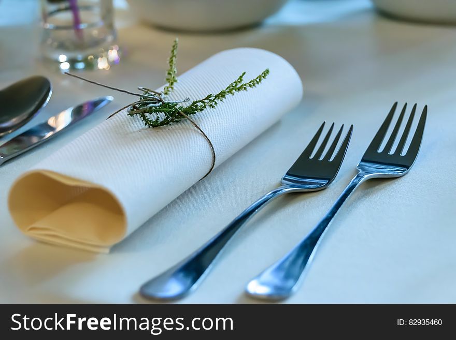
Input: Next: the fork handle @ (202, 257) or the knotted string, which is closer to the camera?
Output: the fork handle
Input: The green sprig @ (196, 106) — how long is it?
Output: 8.8 centimeters
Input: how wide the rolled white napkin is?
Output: 5.6 centimeters
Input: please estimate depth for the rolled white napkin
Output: 46.6 centimeters
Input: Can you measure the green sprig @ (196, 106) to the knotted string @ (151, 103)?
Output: 2.7 centimeters
